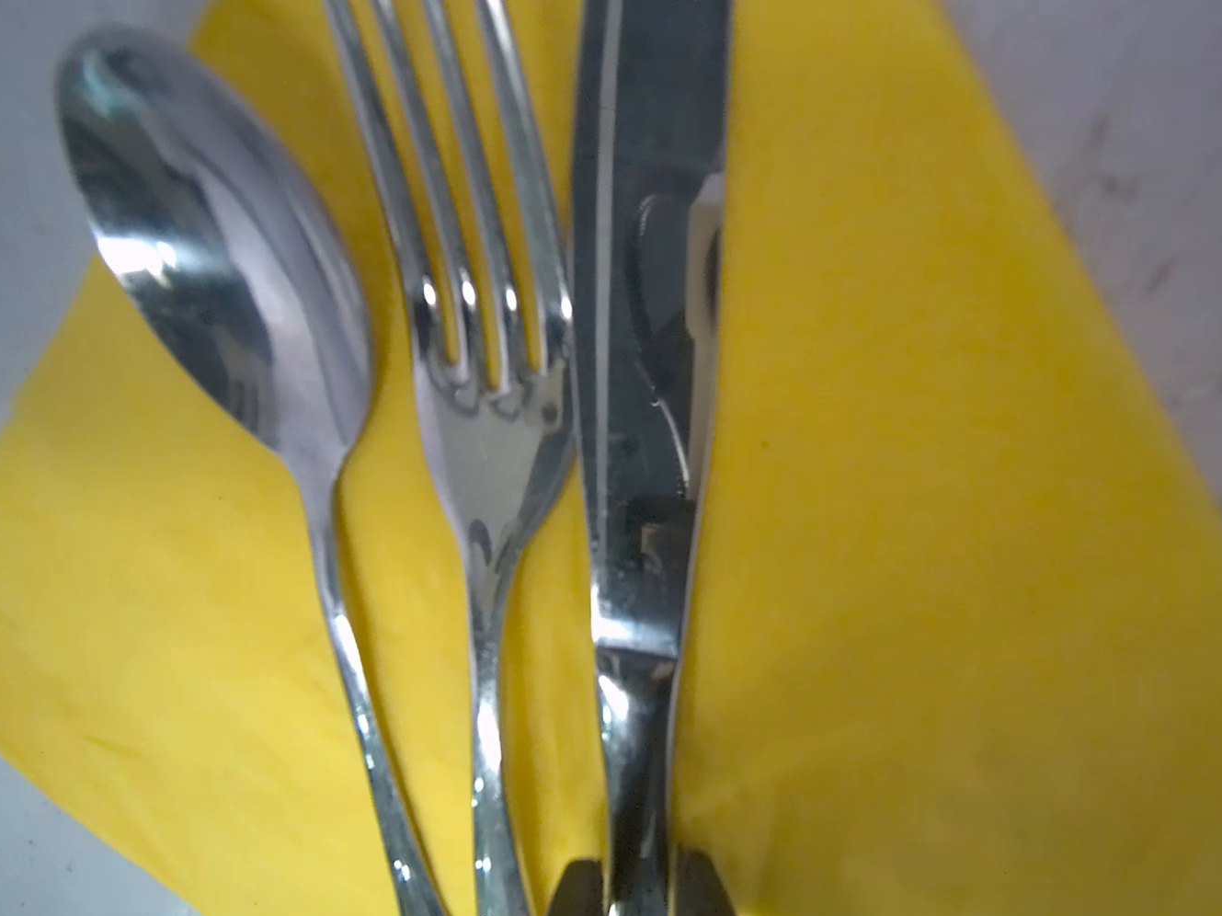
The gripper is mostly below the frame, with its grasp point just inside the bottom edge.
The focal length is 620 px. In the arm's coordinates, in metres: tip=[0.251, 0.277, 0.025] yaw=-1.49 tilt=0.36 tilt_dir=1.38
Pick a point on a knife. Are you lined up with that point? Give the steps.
Knife: pixel (651, 97)
Where the gripper would land: (624, 888)
Gap right in the image ≈ 0.003 m
Gap up in the image ≈ 0.096 m
Image right, in the arm's axes = (cos(yaw), sin(yaw)) = (cos(-1.49), sin(-1.49)) = (0.081, -0.997)
Image up, in the arm's axes = (-sin(yaw), cos(yaw)) = (0.997, 0.081)
Move = gap right * image right + gap up * image up = 0.003 * (0.081, -0.997) + 0.096 * (0.997, 0.081) = (0.096, 0.005) m
Goal = tip + move = (0.251, 0.277) + (0.096, 0.005) = (0.347, 0.282) m
Distance to move = sqrt(0.096^2 + 0.005^2) = 0.096 m
Lined up (within 0.02 m)? 0.096 >= 0.02, so no
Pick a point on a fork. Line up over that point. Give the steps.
Fork: pixel (491, 396)
Where the gripper would land: (624, 888)
Gap right in the image ≈ -0.018 m
Gap up in the image ≈ 0.068 m
Image right, in the arm's axes = (cos(yaw), sin(yaw)) = (cos(-1.49), sin(-1.49)) = (0.081, -0.997)
Image up, in the arm's axes = (-sin(yaw), cos(yaw)) = (0.997, 0.081)
Move = gap right * image right + gap up * image up = -0.018 * (0.081, -0.997) + 0.068 * (0.997, 0.081) = (0.066, 0.023) m
Goal = tip + move = (0.251, 0.277) + (0.066, 0.023) = (0.317, 0.300) m
Distance to move = sqrt(0.066^2 + 0.023^2) = 0.070 m
Lined up to begin with (within 0.02 m)? 0.070 >= 0.02, so no
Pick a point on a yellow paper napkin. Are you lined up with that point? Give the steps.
Yellow paper napkin: pixel (1024, 795)
Where the gripper would land: (624, 888)
Gap right in the image ≈ 0.049 m
Gap up in the image ≈ 0.026 m
Image right, in the arm's axes = (cos(yaw), sin(yaw)) = (cos(-1.49), sin(-1.49)) = (0.081, -0.997)
Image up, in the arm's axes = (-sin(yaw), cos(yaw)) = (0.997, 0.081)
Move = gap right * image right + gap up * image up = 0.049 * (0.081, -0.997) + 0.026 * (0.997, 0.081) = (0.030, -0.047) m
Goal = tip + move = (0.251, 0.277) + (0.030, -0.047) = (0.281, 0.230) m
Distance to move = sqrt(0.030^2 + (-0.047)^2) = 0.056 m
Lined up (within 0.02 m)? 0.056 >= 0.02, so no
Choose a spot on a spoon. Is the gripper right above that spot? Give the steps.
Spoon: pixel (209, 220)
Where the gripper would land: (624, 888)
Gap right in the image ≈ -0.043 m
Gap up in the image ≈ 0.086 m
Image right, in the arm's axes = (cos(yaw), sin(yaw)) = (cos(-1.49), sin(-1.49)) = (0.081, -0.997)
Image up, in the arm's axes = (-sin(yaw), cos(yaw)) = (0.997, 0.081)
Move = gap right * image right + gap up * image up = -0.043 * (0.081, -0.997) + 0.086 * (0.997, 0.081) = (0.082, 0.050) m
Goal = tip + move = (0.251, 0.277) + (0.082, 0.050) = (0.333, 0.327) m
Distance to move = sqrt(0.082^2 + 0.050^2) = 0.096 m
Lined up (within 0.02 m)? 0.096 >= 0.02, so no
